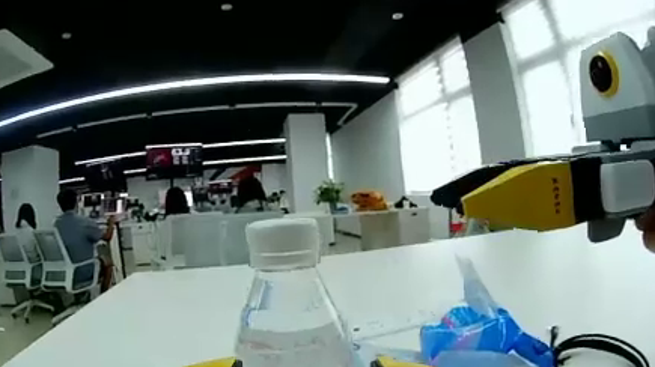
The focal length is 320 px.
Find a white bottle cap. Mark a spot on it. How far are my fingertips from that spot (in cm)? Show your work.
Where the fingertips would meet: pixel (310, 336), depth ≈ 12.4 cm
White bottle cap: pixel (285, 242), depth ≈ 13.5 cm
Ahead = object depth − fingertip depth = 13.5 − 12.4 = 1.1 cm
Right of the fingertips ≈ -1.1 cm
Down from the fingertips ≈ -3.8 cm
Total distance = √(ahead² + right² + down²) = √(1.1² + (-1.1)² + (-3.8)²) = 4.1 cm
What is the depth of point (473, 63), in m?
3.074
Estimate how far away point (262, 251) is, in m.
0.134
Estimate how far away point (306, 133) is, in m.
5.716
